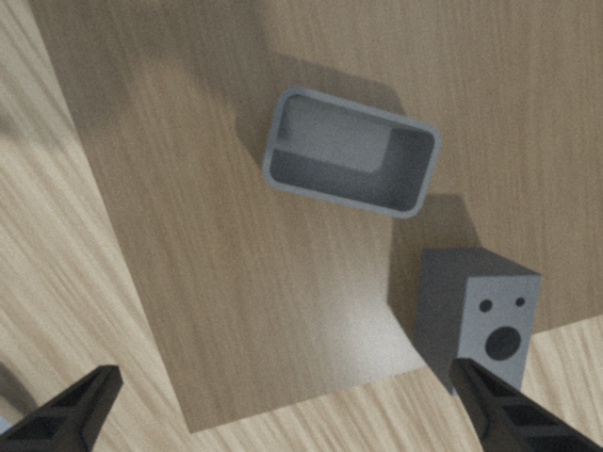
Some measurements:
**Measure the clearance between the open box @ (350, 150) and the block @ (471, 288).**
0.031 metres

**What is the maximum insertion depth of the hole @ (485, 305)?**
0.005 metres

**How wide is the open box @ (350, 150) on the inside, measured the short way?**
0.038 metres

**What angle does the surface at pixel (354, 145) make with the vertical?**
90 degrees

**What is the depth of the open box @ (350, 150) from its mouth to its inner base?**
0.023 metres

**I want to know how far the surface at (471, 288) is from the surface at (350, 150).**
0.086 metres

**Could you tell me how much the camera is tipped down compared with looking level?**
75 degrees

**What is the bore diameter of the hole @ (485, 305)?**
0.007 metres

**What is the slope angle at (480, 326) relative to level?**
0 degrees

